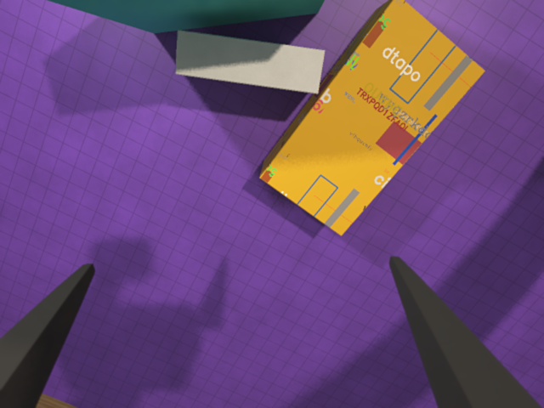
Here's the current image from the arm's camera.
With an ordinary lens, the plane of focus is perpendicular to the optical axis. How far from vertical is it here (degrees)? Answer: 71°
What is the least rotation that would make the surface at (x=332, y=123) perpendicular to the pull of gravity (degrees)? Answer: 0°
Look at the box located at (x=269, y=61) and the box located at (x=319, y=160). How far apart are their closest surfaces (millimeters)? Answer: 5 mm
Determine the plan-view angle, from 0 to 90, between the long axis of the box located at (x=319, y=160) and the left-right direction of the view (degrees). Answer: 54°
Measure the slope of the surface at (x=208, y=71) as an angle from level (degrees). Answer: 0°
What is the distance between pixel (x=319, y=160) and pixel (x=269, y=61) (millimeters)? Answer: 102 mm
